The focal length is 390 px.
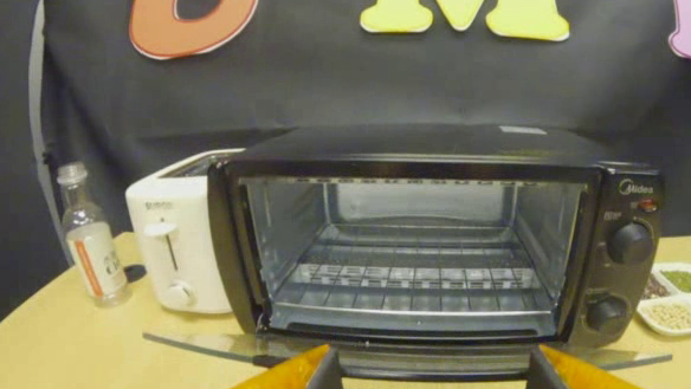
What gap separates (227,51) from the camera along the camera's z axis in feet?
1.897

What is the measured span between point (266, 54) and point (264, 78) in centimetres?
4.4

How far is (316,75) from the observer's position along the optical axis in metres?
0.573

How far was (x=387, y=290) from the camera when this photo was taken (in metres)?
0.348

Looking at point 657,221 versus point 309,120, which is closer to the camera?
point 657,221

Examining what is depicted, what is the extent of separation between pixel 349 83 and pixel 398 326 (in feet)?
1.375

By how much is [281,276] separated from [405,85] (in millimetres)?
382

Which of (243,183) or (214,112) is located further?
(214,112)

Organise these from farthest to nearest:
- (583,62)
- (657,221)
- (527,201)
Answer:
(583,62)
(527,201)
(657,221)

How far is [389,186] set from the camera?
18.78 inches

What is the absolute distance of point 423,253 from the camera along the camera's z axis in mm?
414

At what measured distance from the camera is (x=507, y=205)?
0.450 metres

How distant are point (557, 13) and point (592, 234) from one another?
19.46 inches

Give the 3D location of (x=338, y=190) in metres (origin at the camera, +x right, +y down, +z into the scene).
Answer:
(-0.009, -0.005, 0.486)

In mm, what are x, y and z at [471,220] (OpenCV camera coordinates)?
(157, 37, 467)

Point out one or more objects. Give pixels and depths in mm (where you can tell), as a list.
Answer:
- white toaster (178, 241): 343 mm
- black toaster oven (438, 233): 458 mm
- small clear bottle (91, 237)
- wire rack (414, 274)
- wooden table (59, 357)

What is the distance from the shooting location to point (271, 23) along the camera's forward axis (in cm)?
56.2

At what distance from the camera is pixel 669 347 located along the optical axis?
24.7 centimetres
